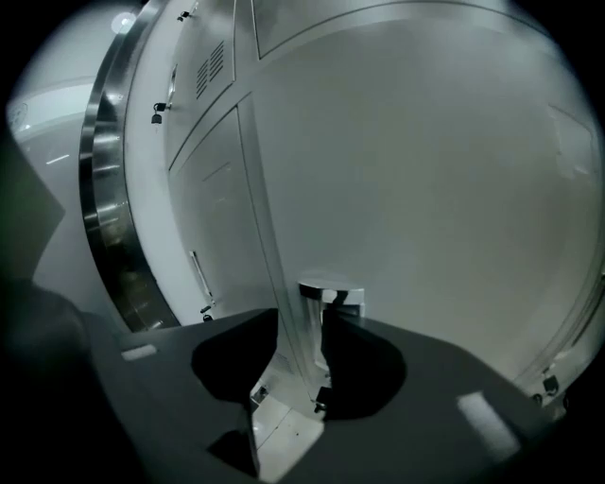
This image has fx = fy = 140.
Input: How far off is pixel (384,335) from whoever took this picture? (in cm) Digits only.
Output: 4.7
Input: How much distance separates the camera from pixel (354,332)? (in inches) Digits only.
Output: 2.3
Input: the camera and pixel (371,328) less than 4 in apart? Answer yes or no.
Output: yes
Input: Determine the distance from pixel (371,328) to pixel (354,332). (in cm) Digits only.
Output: 0.9
